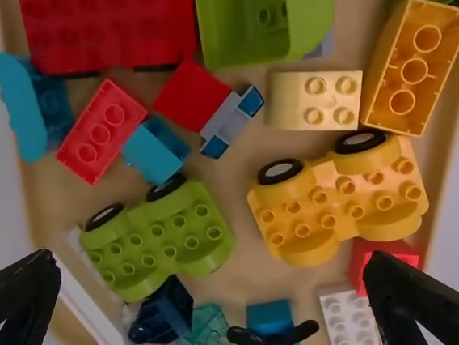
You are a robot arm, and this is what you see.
Set the gripper width for the pale yellow block at x=314, y=101: how wide is it?
A: 0.8 cm B: 1.6 cm C: 6.1 cm D: 3.1 cm
D
How long is the pale yellow block at x=314, y=101, as best you can tell?
A: 7.8 cm B: 3.1 cm C: 5.0 cm D: 12.3 cm
C
how far is it the pale yellow block at x=314, y=101 to the orange-yellow block at x=412, y=70
A: 5.1 cm B: 2.6 cm
A
